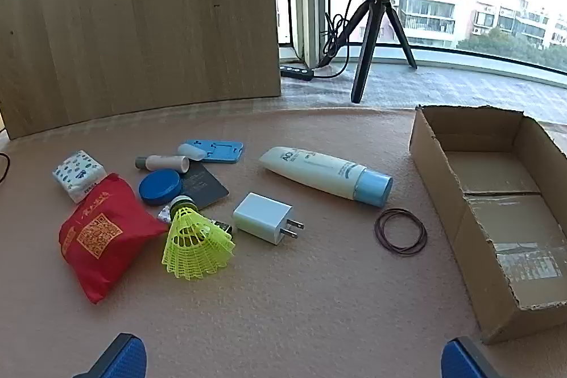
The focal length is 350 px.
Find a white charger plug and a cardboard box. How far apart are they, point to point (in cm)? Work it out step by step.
White charger plug: pixel (263, 217), depth ~ 31.9 cm
Cardboard box: pixel (541, 256), depth ~ 29.4 cm
Offset across the image ~ 28.4 cm
Depth offset = 31.9 - 29.4 = 2.5 cm
Straight-line distance = sqrt(offset across the image**2 + depth offset**2) = sqrt(28.4**2 + 2.5**2) = 28.5 cm
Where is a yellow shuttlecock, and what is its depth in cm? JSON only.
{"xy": [197, 248], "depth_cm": 29.2}
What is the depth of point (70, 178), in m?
0.369
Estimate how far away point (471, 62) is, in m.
0.574
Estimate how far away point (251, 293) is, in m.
0.296
